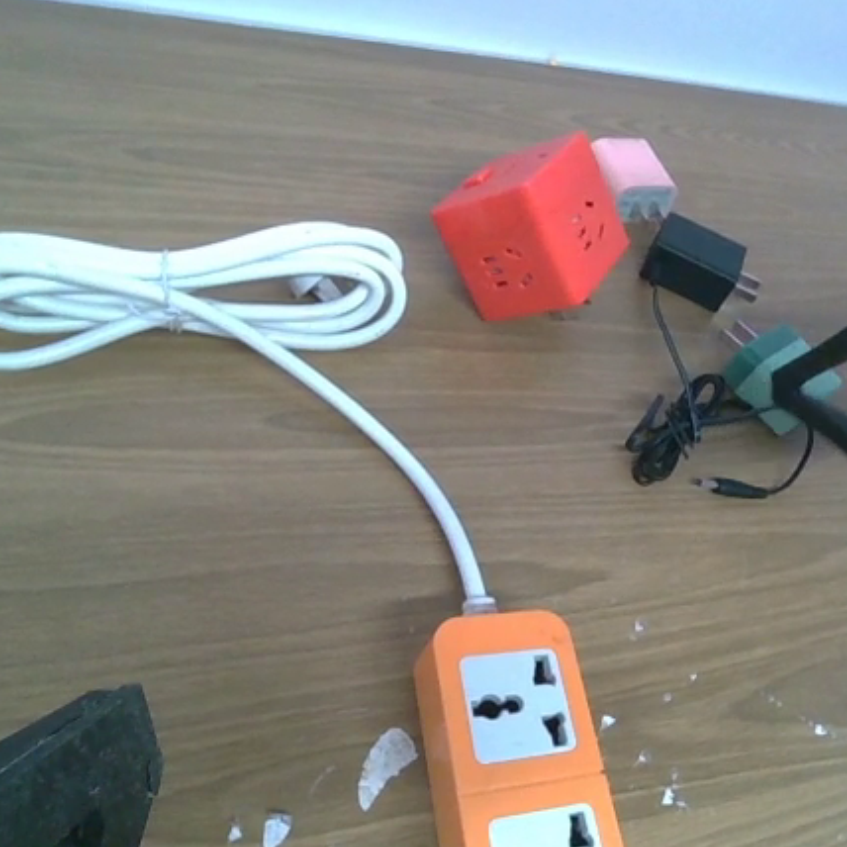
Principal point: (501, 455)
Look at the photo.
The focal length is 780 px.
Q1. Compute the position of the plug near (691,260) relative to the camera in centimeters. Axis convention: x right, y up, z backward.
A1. (10.0, 10.3, -41.0)

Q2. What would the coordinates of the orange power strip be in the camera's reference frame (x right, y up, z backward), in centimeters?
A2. (0.7, -10.5, -23.1)

